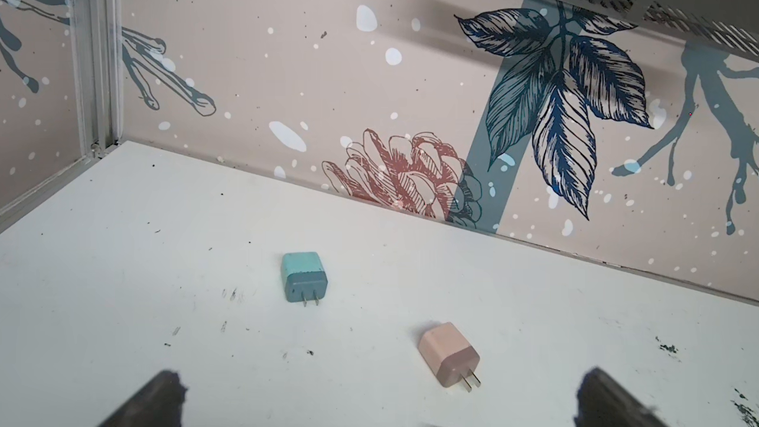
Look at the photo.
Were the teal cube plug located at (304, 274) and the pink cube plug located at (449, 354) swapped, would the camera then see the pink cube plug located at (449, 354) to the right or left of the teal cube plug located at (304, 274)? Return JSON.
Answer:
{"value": "left"}
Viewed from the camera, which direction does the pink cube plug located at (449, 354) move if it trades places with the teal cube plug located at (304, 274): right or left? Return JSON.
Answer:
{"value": "left"}
